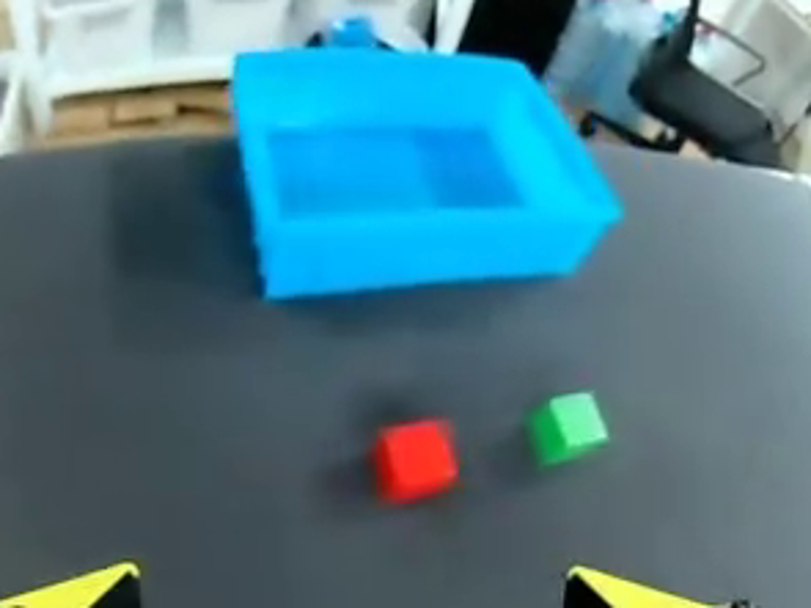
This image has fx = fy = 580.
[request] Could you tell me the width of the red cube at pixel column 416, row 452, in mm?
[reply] 39 mm
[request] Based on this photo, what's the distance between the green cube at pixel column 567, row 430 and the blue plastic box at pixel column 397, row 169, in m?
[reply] 0.229 m
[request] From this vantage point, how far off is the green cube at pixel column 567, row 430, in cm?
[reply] 30.5 cm
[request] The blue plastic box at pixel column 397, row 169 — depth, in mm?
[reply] 416 mm
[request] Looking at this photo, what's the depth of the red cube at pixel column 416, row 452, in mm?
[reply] 284 mm
